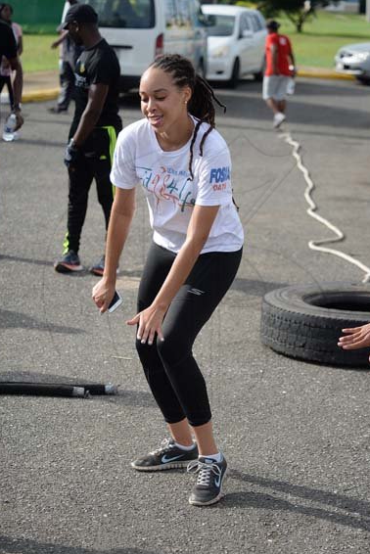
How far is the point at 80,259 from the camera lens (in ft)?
38.5

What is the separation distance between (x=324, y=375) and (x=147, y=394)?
1.15m

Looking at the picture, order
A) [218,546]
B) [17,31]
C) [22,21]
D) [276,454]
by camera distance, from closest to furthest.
[218,546] < [276,454] < [17,31] < [22,21]

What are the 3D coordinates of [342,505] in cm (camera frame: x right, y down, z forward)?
(63, 92, 588)

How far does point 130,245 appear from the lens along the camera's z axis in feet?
41.8

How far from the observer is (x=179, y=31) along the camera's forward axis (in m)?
27.6

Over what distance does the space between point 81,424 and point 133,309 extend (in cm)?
299

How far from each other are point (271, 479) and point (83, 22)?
215 inches

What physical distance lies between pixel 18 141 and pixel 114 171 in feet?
49.9

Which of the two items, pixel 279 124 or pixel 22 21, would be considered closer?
pixel 279 124

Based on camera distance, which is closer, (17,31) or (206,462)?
(206,462)

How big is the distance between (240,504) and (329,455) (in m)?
0.85

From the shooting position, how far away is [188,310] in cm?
574

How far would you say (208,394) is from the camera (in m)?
7.66

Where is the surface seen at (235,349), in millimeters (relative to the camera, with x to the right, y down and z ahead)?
(304, 439, 8807)

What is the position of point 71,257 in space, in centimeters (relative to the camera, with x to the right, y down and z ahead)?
(-86, -15, 1116)

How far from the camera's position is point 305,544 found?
5382 mm

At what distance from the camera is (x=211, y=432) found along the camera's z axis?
6027 millimetres

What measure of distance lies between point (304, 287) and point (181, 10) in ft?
63.8

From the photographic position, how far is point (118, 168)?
594 centimetres

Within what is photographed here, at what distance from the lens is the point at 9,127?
11682 mm

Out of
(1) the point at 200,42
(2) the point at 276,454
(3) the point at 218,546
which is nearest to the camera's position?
(3) the point at 218,546

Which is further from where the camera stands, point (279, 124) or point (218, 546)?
point (279, 124)
